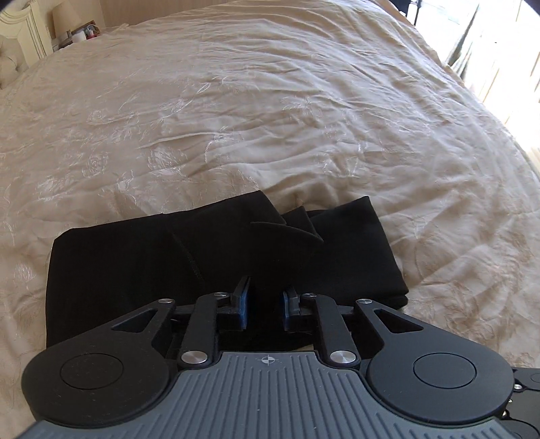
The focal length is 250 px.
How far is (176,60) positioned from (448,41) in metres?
2.009

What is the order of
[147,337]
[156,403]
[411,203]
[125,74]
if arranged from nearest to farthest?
[156,403]
[147,337]
[411,203]
[125,74]

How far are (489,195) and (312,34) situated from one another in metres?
0.646

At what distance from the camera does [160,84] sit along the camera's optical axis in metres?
0.405

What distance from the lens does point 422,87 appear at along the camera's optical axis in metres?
0.467

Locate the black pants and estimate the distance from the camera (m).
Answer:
[134, 263], 0.212 m

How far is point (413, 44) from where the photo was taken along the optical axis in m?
0.622

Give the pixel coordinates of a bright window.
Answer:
[489, 50]

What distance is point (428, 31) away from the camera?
124.3 centimetres

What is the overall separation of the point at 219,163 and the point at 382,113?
283 millimetres

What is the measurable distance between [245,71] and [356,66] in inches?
10.23

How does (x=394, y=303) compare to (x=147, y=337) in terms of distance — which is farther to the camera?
(x=394, y=303)

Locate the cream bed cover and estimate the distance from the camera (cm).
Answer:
[270,118], 33.9 cm

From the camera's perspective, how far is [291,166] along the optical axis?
29.1 centimetres

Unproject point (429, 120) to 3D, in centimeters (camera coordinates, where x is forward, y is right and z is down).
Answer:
(38.3, 28.9, -19.0)

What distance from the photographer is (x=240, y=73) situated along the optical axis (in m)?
0.415

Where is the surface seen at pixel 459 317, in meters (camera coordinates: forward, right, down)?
(0.196, 0.191, 0.103)

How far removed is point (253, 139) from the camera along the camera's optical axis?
0.313 m

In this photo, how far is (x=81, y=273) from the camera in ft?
0.652

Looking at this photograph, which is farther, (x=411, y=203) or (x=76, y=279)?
(x=411, y=203)
